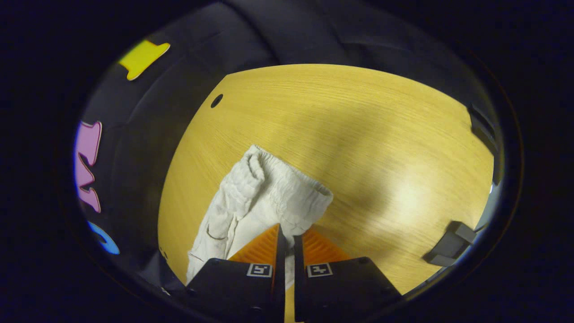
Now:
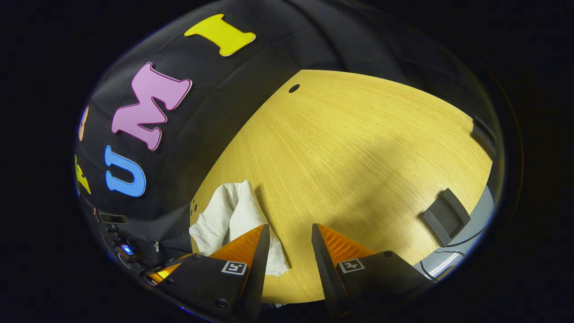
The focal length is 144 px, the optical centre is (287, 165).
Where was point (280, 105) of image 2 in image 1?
[203, 128]
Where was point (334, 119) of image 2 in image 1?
[273, 142]
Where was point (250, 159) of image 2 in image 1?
[186, 210]
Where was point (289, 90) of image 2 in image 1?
[212, 105]
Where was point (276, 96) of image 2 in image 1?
[198, 116]
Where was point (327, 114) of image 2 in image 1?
[260, 134]
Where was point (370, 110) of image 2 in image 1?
[332, 117]
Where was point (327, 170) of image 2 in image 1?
hidden
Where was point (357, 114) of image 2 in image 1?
[309, 128]
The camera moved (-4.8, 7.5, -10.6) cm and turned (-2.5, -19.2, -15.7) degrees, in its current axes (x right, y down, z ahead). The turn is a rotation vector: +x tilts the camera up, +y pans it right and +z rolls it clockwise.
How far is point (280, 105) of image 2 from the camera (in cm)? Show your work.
Match in image 1: (203, 128)
Lens distortion: too large to triangulate
Depth ≈ 49.9 cm
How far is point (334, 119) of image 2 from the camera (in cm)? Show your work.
Match in image 1: (273, 142)
Lens distortion: too large to triangulate
Depth ≈ 28.7 cm
